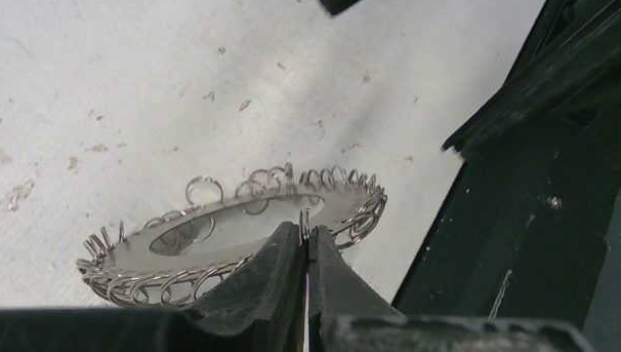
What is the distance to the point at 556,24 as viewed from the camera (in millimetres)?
399

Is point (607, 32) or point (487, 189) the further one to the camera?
point (487, 189)

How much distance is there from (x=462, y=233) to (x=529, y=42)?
199 mm

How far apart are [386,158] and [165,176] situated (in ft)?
0.50

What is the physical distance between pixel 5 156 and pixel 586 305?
0.41m

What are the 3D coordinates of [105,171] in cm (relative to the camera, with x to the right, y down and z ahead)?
(-12.6, -0.2, 27.4)

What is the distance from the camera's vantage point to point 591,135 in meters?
0.38

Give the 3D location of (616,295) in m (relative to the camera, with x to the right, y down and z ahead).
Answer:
(0.238, 0.093, 0.335)

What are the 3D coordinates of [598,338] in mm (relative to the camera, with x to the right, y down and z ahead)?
(215, 121, 320)

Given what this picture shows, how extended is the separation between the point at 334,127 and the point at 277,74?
57 millimetres

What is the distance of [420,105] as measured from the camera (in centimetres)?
34.4

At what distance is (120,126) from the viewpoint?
285mm

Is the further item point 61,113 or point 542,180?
point 542,180

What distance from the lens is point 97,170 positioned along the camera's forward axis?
0.27m

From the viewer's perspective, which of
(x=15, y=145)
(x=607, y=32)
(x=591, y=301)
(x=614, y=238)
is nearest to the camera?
(x=607, y=32)

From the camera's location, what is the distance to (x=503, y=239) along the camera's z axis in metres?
0.33

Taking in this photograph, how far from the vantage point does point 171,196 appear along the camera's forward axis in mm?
279

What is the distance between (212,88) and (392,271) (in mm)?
175

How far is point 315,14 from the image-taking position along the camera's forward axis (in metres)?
0.35

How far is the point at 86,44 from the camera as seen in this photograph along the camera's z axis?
29.6 cm

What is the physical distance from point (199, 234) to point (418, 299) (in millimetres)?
151

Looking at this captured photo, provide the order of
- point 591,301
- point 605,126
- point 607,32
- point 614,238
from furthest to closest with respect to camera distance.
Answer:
point 605,126
point 614,238
point 591,301
point 607,32

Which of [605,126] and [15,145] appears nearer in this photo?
[15,145]
